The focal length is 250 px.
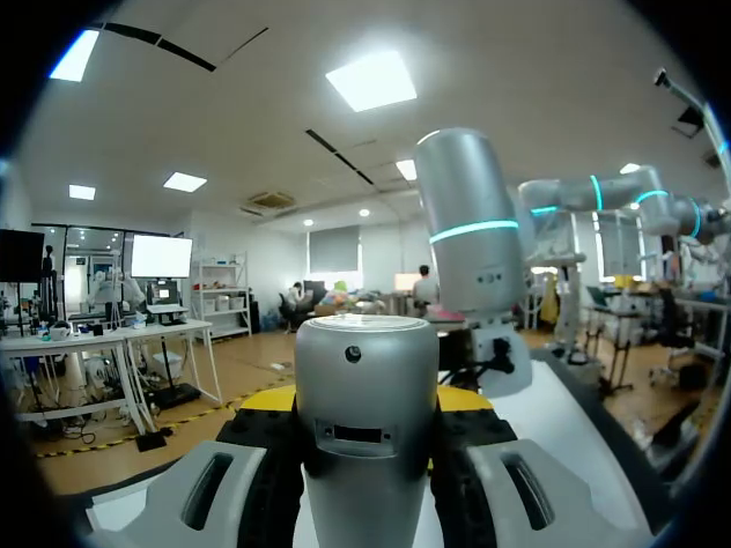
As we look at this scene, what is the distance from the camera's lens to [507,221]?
0.202m

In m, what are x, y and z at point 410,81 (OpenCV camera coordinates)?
(0.341, -1.541, 1.484)

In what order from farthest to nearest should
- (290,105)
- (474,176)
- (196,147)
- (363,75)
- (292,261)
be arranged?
(292,261) > (196,147) > (290,105) > (363,75) > (474,176)

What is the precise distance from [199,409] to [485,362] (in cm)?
226.2

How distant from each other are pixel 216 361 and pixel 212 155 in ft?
8.862

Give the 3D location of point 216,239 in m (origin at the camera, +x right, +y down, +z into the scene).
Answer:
(-3.076, -0.728, 4.383)

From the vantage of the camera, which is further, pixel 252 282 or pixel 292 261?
pixel 292 261

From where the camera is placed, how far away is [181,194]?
10.424 feet

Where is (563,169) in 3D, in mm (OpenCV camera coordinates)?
(2954, -1614, 2523)

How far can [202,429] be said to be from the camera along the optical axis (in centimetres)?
122.4

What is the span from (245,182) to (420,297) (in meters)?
3.540

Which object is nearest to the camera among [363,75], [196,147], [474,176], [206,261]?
[474,176]

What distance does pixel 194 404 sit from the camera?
155.5 centimetres

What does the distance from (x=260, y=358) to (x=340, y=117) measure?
10.361 feet

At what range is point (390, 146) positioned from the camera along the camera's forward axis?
2.673 metres

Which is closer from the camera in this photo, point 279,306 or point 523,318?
point 523,318

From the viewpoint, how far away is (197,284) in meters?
3.760

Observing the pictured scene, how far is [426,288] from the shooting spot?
167.97 inches

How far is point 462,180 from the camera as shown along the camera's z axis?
20.7cm

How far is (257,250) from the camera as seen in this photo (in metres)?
5.291

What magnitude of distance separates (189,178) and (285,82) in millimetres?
2231

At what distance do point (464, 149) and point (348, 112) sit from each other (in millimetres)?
2327

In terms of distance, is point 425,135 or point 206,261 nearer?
point 425,135
